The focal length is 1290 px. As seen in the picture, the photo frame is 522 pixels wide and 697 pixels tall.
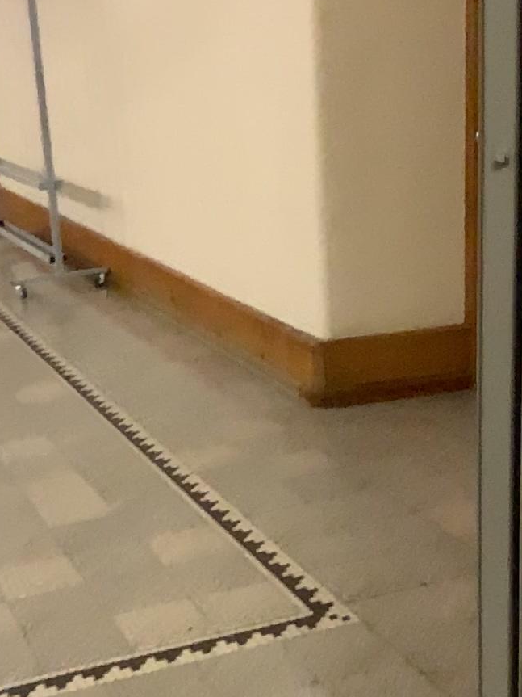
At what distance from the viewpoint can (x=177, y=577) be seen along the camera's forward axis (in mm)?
3080

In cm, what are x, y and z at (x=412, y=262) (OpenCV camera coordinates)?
(49, -28, 430)

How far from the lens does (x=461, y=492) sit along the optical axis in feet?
11.4

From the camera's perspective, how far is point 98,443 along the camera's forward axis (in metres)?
4.06

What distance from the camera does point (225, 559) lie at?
3.16 m

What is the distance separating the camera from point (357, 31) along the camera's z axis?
4074 mm

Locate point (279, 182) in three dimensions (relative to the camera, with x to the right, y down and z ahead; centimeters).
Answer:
(6, -55, 446)

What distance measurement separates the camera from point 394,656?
2.64 m

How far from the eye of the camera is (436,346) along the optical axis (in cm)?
438

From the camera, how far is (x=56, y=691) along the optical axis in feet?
8.47

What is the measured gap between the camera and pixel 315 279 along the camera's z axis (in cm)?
425
